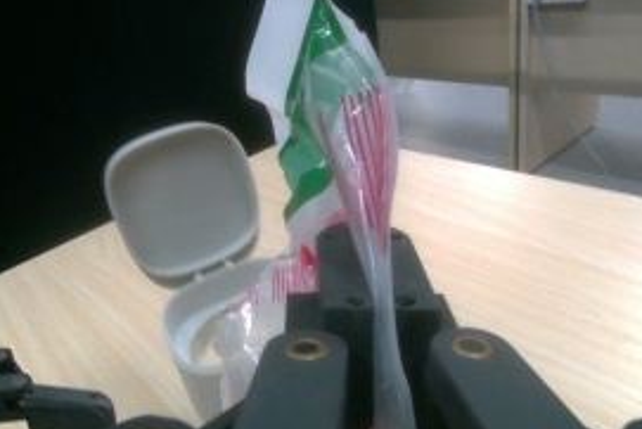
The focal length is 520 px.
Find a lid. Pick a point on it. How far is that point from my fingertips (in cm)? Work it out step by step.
Where the fingertips would meet: at (350, 267), depth ≈ 11.2 cm
Lid: at (178, 181), depth ≈ 26.4 cm
Ahead = object depth - fingertip depth = 26.4 - 11.2 = 15.2 cm
Right of the fingertips ≈ -7.5 cm
Down from the fingertips ≈ -3.3 cm
Distance = √(ahead² + right² + down²) = √(15.2² + (-7.5)² + (-3.3)²) = 17.3 cm
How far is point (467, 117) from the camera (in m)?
2.285
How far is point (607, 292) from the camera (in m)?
0.355
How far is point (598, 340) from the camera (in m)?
0.321
